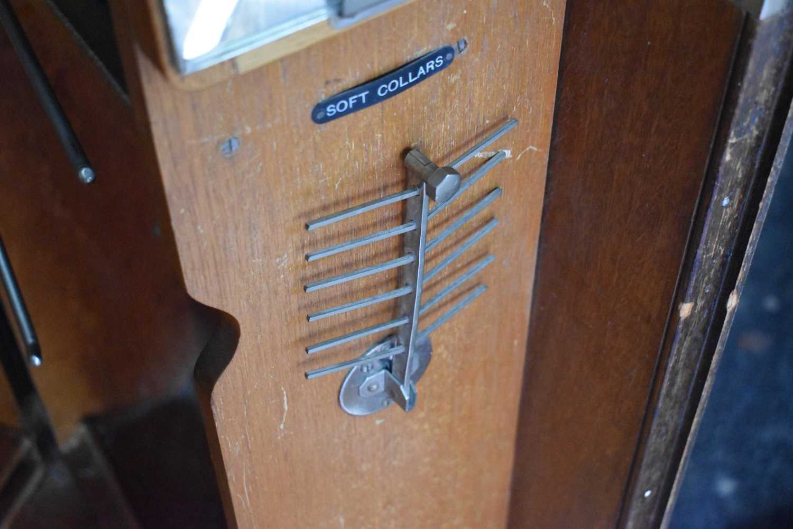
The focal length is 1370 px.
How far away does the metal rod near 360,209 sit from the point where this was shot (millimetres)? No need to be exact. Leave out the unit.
740
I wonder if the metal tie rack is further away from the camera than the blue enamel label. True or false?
true
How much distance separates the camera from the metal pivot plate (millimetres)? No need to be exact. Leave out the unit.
842
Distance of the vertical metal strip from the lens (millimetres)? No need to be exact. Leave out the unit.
793
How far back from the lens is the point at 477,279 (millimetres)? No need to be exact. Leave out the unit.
863
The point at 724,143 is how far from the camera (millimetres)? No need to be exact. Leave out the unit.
734
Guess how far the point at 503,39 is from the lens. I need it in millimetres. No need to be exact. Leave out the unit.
754
